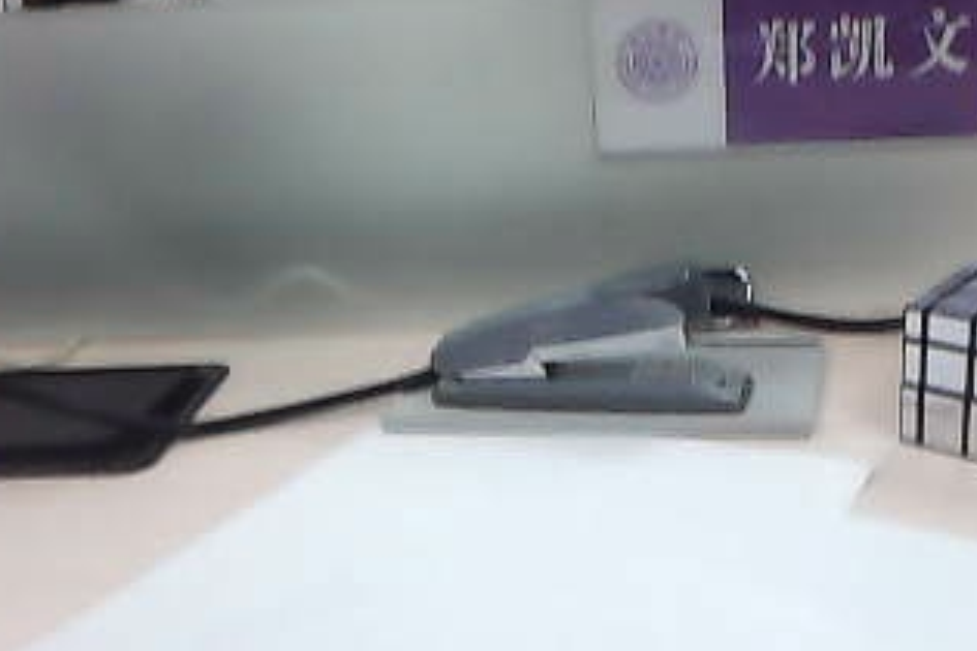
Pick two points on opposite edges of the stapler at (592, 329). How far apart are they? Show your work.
True span ≈ 5.4 cm
Opposite edges: (592, 286), (592, 410)
Span in the image = 410 − 286 = 124 px
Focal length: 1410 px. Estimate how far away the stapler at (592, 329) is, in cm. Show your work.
Distance = focal length × true span / span in the image = 1410 × 5.4 / 124 = 61.4 cm
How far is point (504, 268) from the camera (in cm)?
68.4
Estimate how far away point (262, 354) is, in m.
0.683
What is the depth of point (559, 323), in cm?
59.2
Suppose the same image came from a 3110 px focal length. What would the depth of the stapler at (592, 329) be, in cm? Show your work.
Distance = focal length × true span / span in the image = 3110 × 5.4 / 124 = 135.4 cm
